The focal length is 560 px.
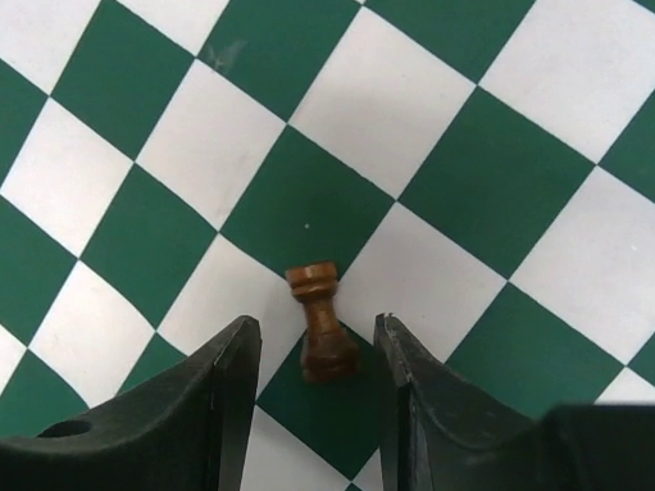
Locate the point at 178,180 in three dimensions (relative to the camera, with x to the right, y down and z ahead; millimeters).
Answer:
(-45, -20, 169)

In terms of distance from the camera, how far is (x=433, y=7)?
0.485 ft

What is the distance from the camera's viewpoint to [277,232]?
0.16 m

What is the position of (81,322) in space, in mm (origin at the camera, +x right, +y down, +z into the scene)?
(-79, 25, 180)

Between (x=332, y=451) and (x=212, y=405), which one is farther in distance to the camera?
(x=332, y=451)

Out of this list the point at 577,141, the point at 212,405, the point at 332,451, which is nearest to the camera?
the point at 212,405

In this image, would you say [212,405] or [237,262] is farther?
[237,262]

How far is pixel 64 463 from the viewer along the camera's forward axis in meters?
0.04

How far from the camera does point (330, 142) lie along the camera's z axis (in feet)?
0.51

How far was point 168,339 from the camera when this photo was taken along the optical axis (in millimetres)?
172

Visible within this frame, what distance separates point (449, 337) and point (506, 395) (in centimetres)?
2.2

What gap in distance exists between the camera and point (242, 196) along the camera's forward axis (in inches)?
6.45

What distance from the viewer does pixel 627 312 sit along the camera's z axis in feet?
0.46

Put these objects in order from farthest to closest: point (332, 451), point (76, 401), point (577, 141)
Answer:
1. point (76, 401)
2. point (332, 451)
3. point (577, 141)

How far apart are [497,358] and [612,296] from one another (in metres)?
0.03

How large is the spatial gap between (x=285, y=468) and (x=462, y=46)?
0.13 metres

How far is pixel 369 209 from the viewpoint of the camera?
155mm

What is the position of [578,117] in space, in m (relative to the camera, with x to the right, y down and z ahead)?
(0.064, -0.033, 0.140)

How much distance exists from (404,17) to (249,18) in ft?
0.15

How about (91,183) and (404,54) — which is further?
(91,183)

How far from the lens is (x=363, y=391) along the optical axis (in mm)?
158

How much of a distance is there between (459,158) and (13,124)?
142mm

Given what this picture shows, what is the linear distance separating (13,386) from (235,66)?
5.13 inches
